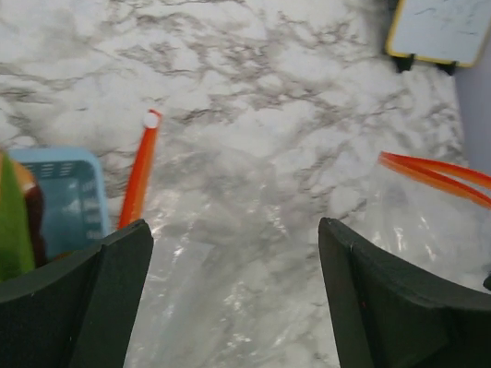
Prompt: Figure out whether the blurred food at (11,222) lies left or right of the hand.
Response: left

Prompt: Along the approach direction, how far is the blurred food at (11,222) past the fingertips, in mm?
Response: 49

